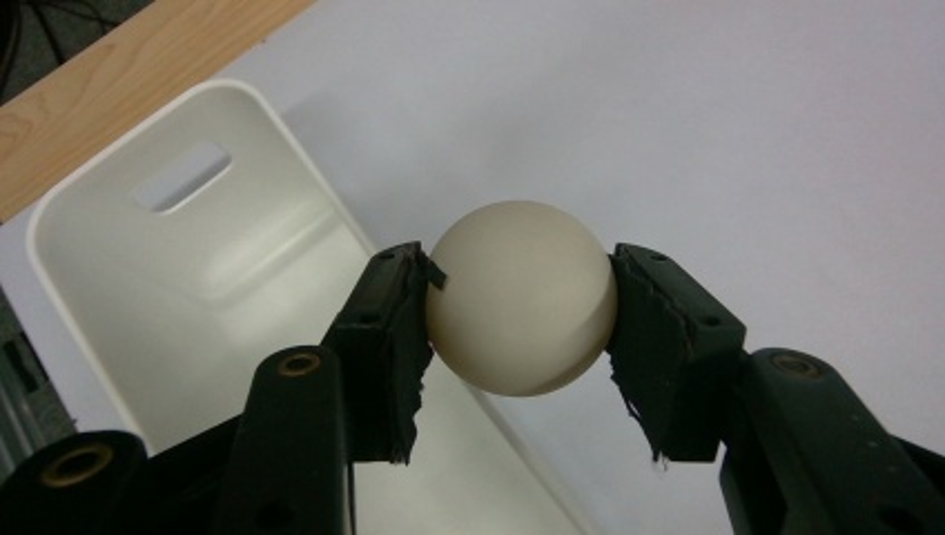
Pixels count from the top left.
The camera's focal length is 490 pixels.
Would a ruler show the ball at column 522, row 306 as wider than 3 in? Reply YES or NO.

NO

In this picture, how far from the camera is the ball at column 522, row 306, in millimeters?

The distance between the lens and the ball at column 522, row 306 is 93 mm.

